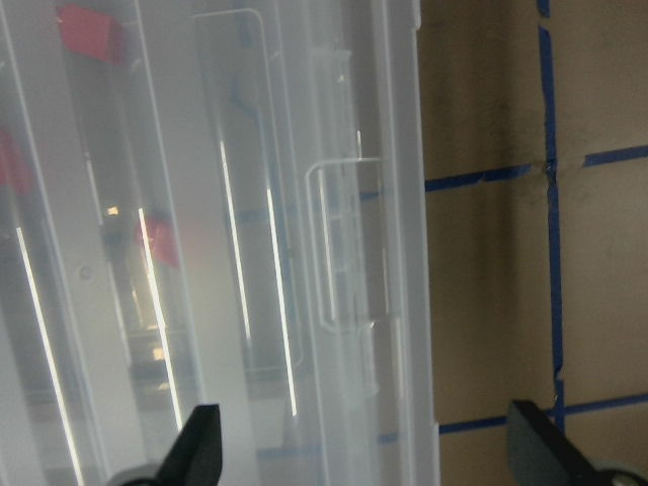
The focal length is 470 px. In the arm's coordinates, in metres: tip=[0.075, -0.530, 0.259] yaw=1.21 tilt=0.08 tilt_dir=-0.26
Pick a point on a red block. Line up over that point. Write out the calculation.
Red block: pixel (16, 174)
Spot straight below the gripper: (338, 258)
Error right in the picture: about -0.184 m
Error up in the picture: about 0.081 m
Picture right, in the arm's axes = (cos(yaw), sin(yaw)) = (cos(1.21), sin(1.21)) = (0.353, 0.936)
Picture up, in the arm's axes = (-sin(yaw), cos(yaw)) = (-0.936, 0.353)
Move = error right * picture right + error up * picture up = -0.184 * (0.353, 0.936) + 0.081 * (-0.936, 0.353) = (-0.141, -0.144) m
Target = tip + move = (0.075, -0.530) + (-0.141, -0.144) = (-0.066, -0.674) m
Distance to move = sqrt((-0.141)^2 + (-0.144)^2) = 0.202 m
Already lined up (within 0.02 m)? 0.202 >= 0.02, so no
